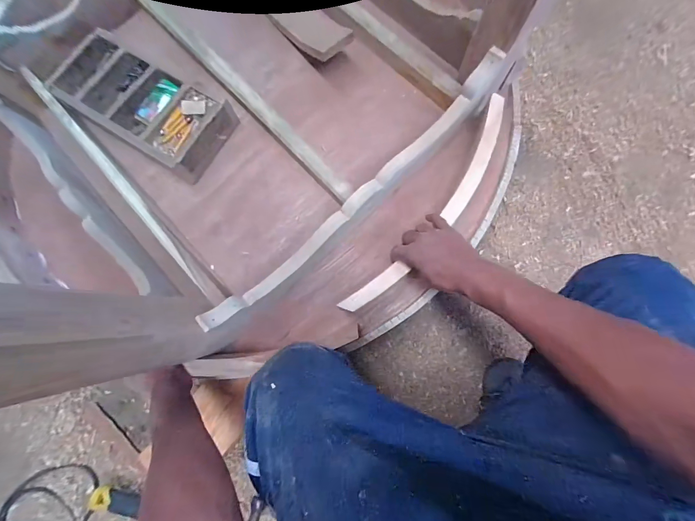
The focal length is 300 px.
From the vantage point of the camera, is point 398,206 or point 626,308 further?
point 398,206

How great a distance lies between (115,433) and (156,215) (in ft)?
1.587

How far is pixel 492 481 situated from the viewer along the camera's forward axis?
308mm

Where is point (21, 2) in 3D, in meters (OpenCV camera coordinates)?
(-0.740, -0.586, 0.680)

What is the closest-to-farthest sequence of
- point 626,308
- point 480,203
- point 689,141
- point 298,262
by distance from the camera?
point 626,308 < point 298,262 < point 480,203 < point 689,141

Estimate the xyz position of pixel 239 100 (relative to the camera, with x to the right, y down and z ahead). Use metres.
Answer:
(-0.238, -0.352, 0.659)

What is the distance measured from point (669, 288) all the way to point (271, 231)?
60.1 centimetres

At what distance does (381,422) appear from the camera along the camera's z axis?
360 millimetres

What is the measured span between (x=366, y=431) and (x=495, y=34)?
0.632 meters

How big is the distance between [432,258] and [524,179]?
1.433ft

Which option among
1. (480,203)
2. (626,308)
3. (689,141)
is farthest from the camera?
(689,141)

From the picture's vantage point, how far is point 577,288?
0.358 metres

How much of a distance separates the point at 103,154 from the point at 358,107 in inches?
21.39

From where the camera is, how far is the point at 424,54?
65.4cm

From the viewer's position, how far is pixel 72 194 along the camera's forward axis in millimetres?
575

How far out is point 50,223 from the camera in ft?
2.318

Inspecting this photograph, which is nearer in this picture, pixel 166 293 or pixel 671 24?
pixel 166 293

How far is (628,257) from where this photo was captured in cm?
34.5

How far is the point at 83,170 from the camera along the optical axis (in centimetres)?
67.6

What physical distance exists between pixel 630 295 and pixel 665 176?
0.591 m

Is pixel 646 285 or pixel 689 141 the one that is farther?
pixel 689 141

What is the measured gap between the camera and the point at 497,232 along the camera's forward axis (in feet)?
2.276

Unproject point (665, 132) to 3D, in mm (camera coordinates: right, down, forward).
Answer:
(728, -293, 685)
